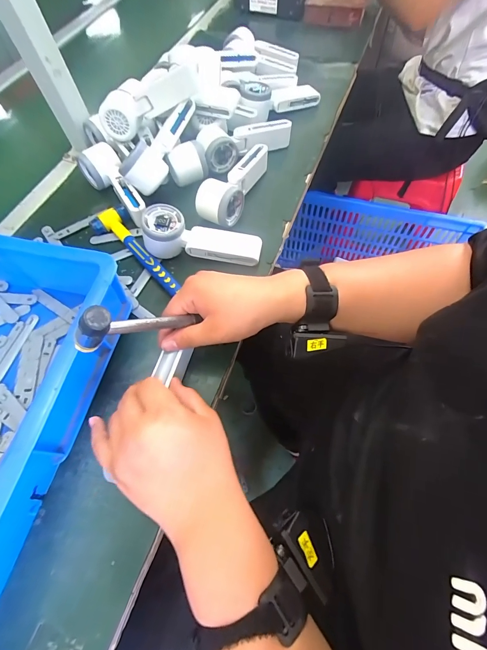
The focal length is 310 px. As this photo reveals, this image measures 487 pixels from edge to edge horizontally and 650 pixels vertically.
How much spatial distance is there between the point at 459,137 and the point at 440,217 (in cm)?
20.7

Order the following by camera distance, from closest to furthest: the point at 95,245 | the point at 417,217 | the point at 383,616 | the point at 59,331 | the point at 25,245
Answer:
1. the point at 383,616
2. the point at 25,245
3. the point at 59,331
4. the point at 95,245
5. the point at 417,217

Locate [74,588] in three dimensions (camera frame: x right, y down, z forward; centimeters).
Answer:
(-15.6, 24.4, 28.8)

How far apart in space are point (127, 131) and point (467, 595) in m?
0.646

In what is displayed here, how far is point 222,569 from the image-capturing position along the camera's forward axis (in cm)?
22.3

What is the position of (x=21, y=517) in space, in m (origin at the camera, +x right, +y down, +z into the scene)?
(-0.214, 0.186, 0.299)

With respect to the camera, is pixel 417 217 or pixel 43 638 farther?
pixel 417 217

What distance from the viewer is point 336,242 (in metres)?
1.128

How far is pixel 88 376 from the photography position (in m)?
0.367

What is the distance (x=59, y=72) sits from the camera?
0.478 metres

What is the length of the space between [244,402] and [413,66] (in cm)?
109.9

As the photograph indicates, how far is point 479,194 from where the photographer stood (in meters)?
1.450

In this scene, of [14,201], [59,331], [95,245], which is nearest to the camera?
[59,331]

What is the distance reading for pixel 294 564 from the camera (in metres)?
0.256

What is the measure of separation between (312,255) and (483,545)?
113.5cm

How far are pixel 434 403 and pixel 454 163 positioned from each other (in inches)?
35.35

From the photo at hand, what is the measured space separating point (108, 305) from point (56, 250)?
84 millimetres

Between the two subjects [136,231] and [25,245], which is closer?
[25,245]

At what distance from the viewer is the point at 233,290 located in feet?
1.059

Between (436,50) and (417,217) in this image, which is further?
(417,217)

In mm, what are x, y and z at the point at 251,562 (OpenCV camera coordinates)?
(6, 176, 230)

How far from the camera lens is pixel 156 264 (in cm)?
43.3

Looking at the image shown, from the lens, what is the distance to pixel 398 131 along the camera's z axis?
80.4 cm
